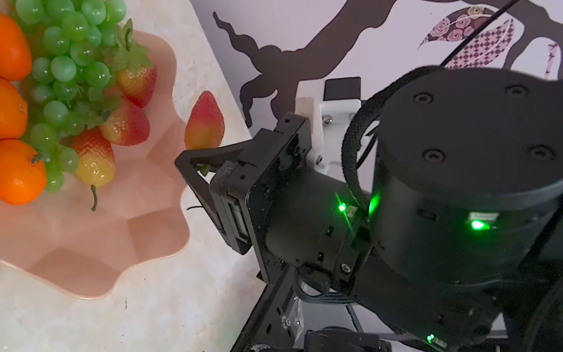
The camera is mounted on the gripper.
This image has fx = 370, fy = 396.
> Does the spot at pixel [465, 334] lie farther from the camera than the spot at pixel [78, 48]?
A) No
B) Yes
A) No
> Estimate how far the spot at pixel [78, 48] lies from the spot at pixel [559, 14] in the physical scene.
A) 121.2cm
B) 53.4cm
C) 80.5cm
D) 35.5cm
B) 53.4cm
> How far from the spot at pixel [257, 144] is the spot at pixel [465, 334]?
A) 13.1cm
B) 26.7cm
A) 13.1cm
